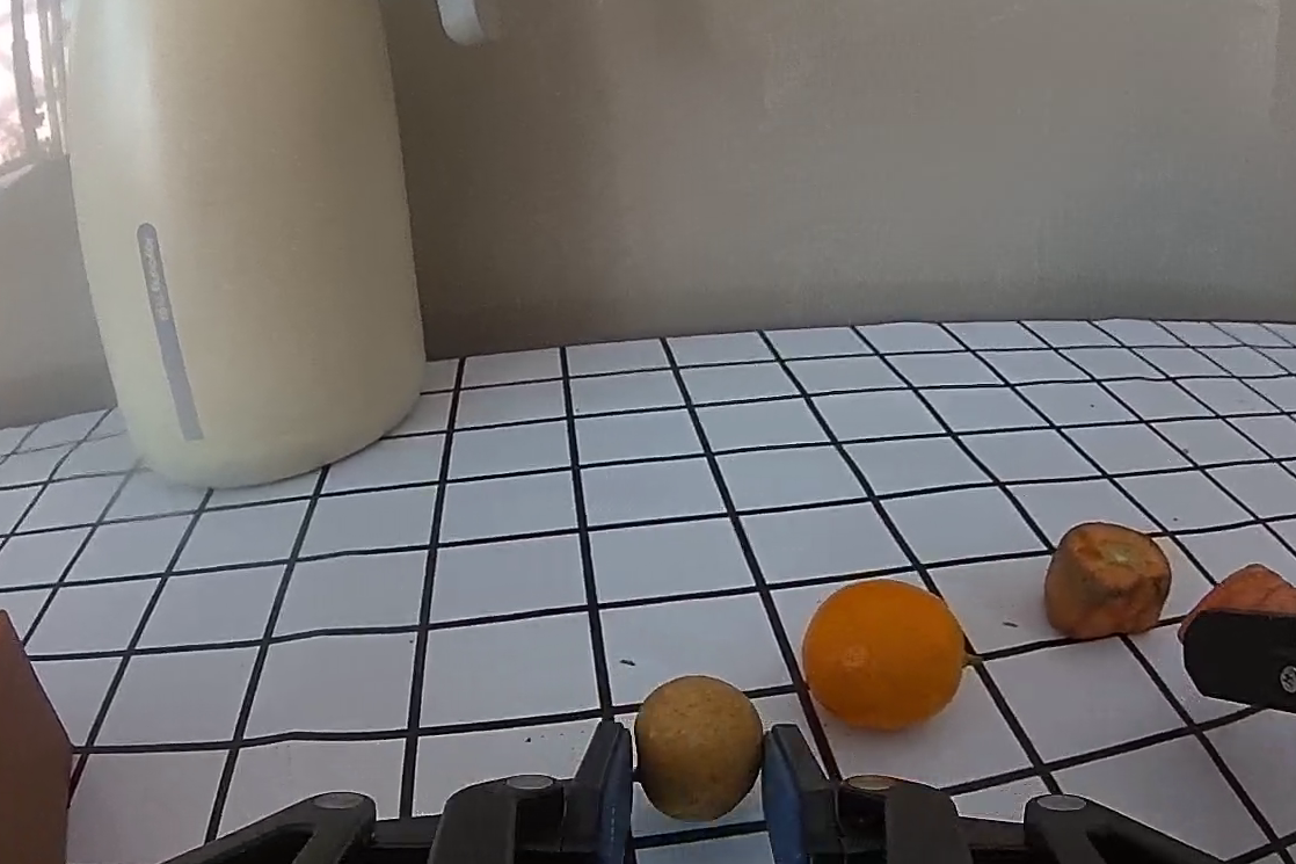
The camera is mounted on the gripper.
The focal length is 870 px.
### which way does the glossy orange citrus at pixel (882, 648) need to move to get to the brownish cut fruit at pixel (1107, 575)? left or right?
right

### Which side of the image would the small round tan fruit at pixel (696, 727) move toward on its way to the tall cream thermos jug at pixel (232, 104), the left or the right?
left

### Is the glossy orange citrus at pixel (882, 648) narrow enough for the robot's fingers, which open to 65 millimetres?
yes

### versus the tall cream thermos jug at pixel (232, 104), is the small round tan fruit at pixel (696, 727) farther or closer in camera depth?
closer

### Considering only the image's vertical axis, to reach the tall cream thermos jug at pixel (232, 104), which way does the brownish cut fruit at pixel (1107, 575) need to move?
up

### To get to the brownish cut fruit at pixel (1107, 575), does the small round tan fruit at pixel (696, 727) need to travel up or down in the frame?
up

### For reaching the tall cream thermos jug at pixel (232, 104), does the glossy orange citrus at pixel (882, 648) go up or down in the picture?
up

